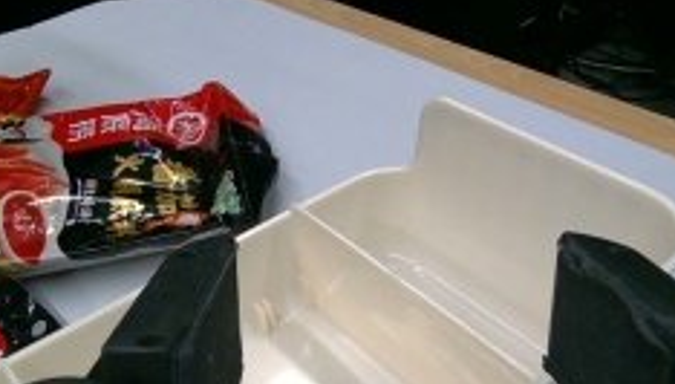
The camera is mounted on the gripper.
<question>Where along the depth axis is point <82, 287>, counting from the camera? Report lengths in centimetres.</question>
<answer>Point <82, 287> sits about 32 cm away.</answer>
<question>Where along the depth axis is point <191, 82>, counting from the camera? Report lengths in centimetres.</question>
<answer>Point <191, 82> sits about 49 cm away.</answer>
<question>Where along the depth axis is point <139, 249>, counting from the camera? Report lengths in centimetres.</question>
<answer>Point <139, 249> sits about 33 cm away.</answer>
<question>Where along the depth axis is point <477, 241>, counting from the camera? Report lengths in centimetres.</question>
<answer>Point <477, 241> sits about 27 cm away.</answer>
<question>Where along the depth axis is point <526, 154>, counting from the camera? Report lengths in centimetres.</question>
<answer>Point <526, 154> sits about 24 cm away.</answer>
